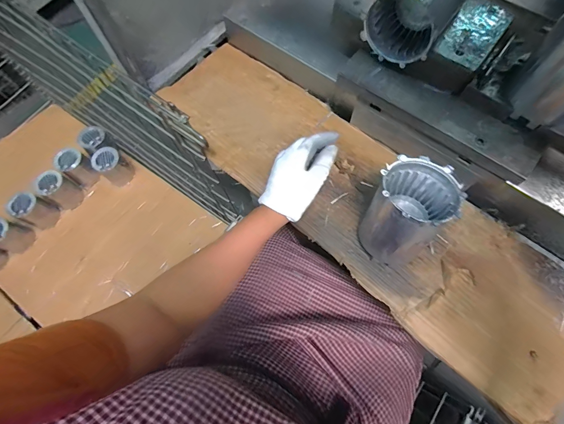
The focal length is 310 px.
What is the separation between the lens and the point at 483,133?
0.414m

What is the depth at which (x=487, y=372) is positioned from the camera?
1.291 ft

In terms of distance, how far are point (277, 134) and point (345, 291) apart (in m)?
0.346

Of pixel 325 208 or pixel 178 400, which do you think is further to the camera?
pixel 325 208

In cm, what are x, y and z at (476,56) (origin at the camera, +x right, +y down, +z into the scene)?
(24.8, -19.8, 40.1)

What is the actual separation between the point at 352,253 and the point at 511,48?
1.148 feet

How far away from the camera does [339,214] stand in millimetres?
480

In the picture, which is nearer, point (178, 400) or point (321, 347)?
point (178, 400)

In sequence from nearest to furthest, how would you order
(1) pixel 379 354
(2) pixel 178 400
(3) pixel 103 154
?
(2) pixel 178 400, (1) pixel 379 354, (3) pixel 103 154

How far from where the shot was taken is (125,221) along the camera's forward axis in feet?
3.463

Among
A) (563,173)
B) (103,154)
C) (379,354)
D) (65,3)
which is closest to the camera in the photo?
(563,173)

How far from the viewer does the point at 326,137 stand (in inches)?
17.14

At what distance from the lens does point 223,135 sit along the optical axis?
53.3 centimetres

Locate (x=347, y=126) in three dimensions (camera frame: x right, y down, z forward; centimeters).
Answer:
(11.2, -14.5, 53.5)

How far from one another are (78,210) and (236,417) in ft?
3.415

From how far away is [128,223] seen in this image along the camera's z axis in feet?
3.459

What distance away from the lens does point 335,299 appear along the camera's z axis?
632 mm

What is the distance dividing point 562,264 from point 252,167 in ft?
1.554

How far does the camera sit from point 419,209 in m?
0.418

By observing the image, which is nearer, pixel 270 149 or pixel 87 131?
pixel 270 149

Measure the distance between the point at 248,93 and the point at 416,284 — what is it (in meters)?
0.417

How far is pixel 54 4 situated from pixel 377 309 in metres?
2.186

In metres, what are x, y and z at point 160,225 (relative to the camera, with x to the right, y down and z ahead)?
(-0.400, 0.045, 1.037)
